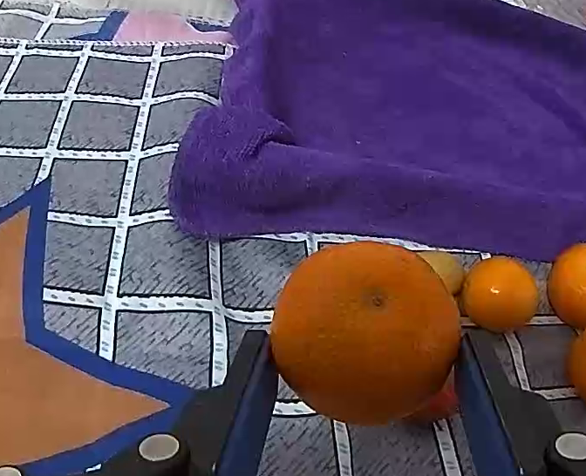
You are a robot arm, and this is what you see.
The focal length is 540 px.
How far does the camera sit from point (x=518, y=196)?
[1] 2.4 in [2] 8.7 in [3] 4.6 in
-> 2
Distance of point (x=7, y=268) from the lens?
[1] 55.1 in [2] 28.3 in [3] 14.5 in [4] 7.4 in
-> 4
the depth at point (x=220, y=439)?
[1] 3.2 in [2] 1.6 in [3] 0.7 in
-> 1
How much distance lies between point (x=275, y=59) and point (x=518, y=196), point to point?
[1] 5.4 in [2] 10.8 in
-> 1
What's the straight distance from point (x=228, y=411) over to point (x=221, y=84)?
[1] 13.1 in [2] 7.4 in [3] 23.3 in [4] 4.2 in
-> 2
Which sits further from the lens, point (x=275, y=59) or point (x=228, y=411)?
[1] point (x=228, y=411) [2] point (x=275, y=59)
-> 2
